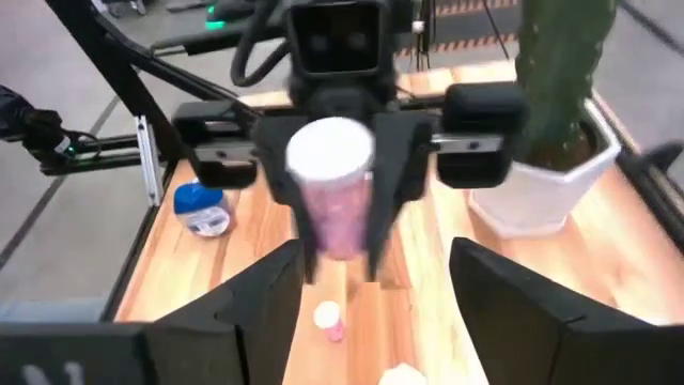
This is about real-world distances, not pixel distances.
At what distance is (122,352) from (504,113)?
185mm

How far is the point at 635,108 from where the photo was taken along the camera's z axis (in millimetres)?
1797

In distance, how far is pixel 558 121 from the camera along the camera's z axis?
0.332 metres

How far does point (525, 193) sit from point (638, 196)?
219 mm

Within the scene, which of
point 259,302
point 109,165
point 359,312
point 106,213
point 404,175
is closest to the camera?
point 259,302

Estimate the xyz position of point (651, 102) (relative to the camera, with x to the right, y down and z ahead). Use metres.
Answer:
(1.598, -0.488, 1.806)

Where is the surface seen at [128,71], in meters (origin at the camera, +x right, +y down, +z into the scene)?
(-0.329, -0.188, 0.523)

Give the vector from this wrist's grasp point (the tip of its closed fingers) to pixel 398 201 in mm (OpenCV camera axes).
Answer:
(13, -16, 47)

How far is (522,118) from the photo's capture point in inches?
7.01

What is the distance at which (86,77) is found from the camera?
2.445m

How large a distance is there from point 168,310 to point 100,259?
142.0 cm

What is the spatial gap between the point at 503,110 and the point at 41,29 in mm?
4320

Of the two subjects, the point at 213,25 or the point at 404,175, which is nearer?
the point at 404,175

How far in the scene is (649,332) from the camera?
0.044 metres

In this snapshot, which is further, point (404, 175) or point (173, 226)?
point (173, 226)

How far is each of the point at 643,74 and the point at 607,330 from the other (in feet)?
8.574

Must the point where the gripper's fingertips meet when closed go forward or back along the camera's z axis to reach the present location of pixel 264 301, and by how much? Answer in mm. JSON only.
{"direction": "back", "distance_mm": 39}

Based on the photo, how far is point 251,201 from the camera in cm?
56.6

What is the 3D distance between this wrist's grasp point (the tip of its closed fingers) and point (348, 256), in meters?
0.041

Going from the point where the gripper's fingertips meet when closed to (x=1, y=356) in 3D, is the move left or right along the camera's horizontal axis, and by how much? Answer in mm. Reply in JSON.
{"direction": "left", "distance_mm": 47}

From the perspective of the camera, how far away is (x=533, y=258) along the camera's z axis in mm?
434

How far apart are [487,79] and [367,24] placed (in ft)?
1.913

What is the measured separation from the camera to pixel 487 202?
44.5 centimetres

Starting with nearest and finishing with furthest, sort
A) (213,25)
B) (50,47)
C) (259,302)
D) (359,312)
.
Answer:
1. (259,302)
2. (359,312)
3. (213,25)
4. (50,47)

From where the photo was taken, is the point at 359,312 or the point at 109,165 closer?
the point at 359,312

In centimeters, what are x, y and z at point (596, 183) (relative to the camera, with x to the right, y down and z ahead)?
(35.4, -1.7, 48.8)

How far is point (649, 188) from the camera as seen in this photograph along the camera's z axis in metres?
0.456
